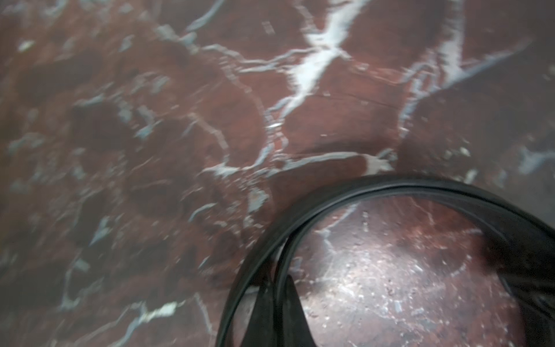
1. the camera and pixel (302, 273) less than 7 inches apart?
Yes.
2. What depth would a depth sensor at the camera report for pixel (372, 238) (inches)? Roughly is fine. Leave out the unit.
4
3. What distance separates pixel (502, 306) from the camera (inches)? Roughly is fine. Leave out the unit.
4
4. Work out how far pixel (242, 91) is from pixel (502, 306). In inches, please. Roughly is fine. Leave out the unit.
8
